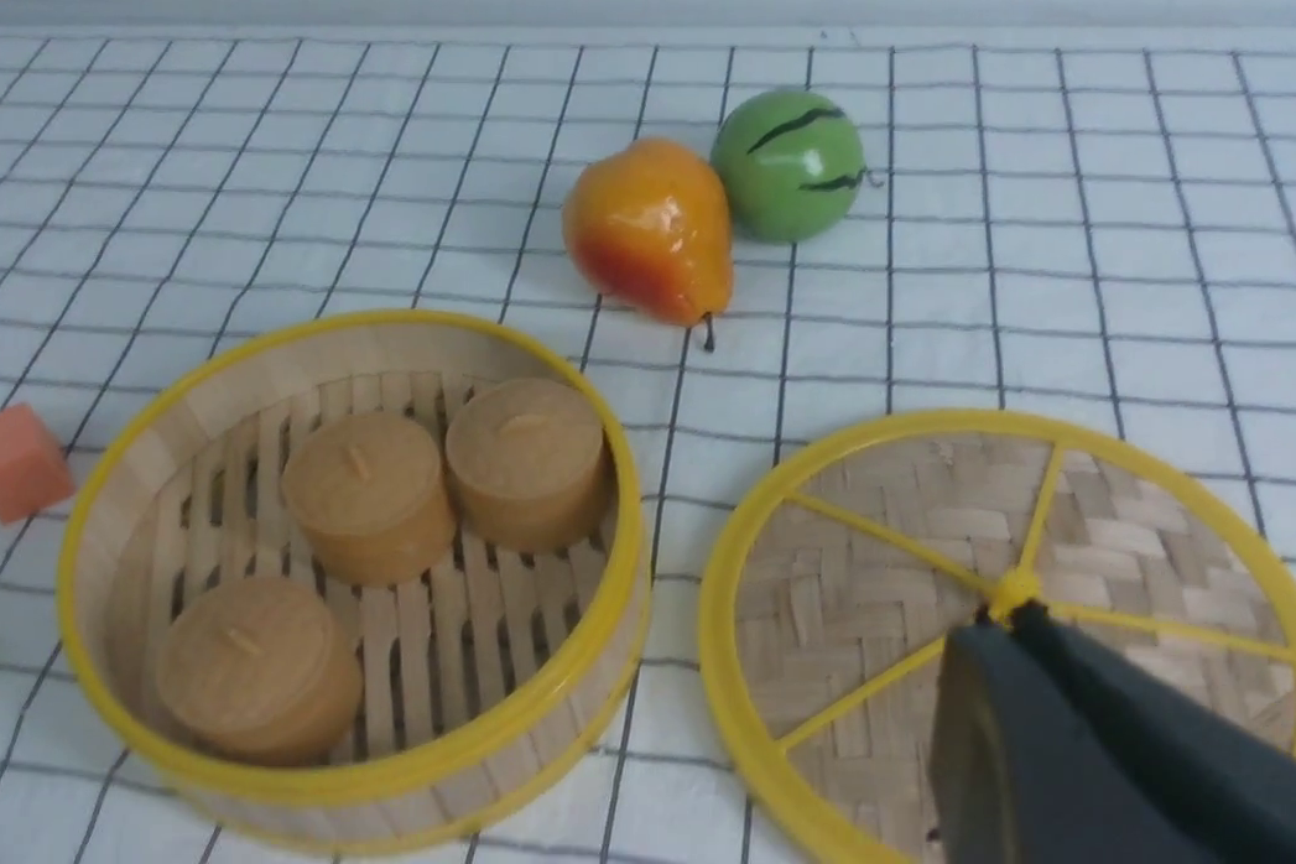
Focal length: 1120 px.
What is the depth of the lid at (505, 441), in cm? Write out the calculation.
Physical size ≈ 6.0 cm
Endpoints: (449, 456), (598, 419)
Size in the image = √((598 - 449)² + (456 - 419)²) = 154 px
Distance from the camera = focal length · physical size / size in the image = 1120 · 6.0 / 154 = 43.6 cm
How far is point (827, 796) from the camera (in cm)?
38.2
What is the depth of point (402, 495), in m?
0.430
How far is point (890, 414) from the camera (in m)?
0.511
